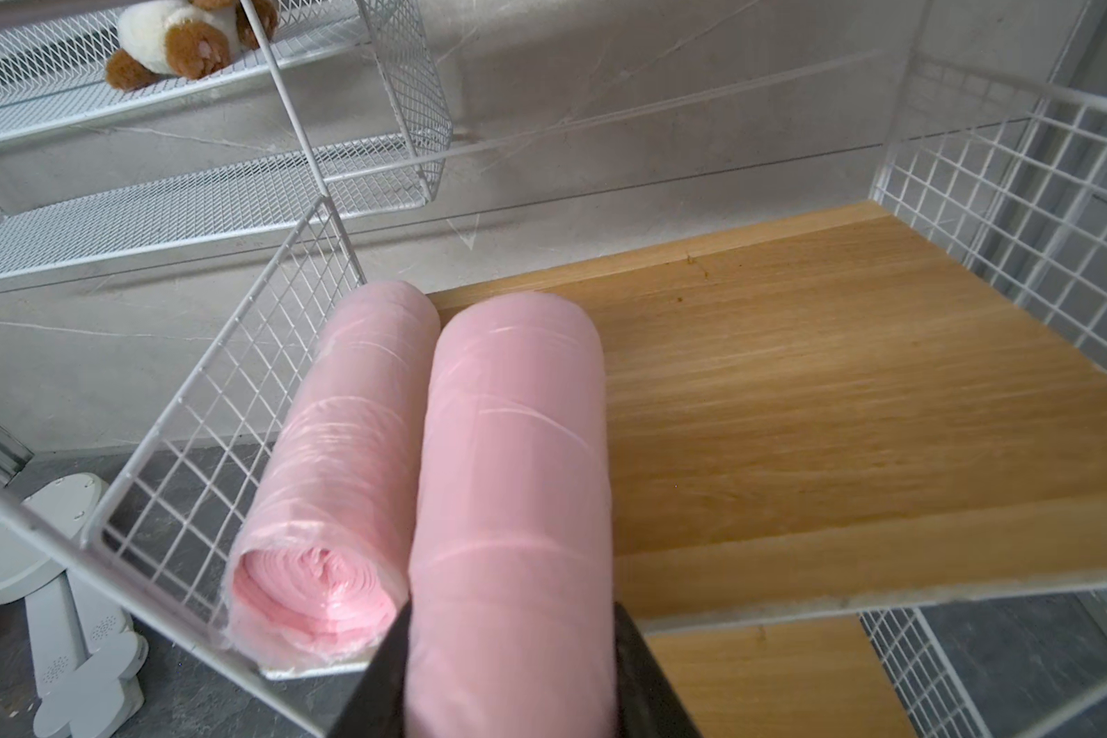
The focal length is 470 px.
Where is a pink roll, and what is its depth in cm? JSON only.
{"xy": [510, 669], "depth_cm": 6.7}
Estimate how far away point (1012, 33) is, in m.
0.308
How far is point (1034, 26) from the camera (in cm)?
30.5
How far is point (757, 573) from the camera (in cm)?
13.8
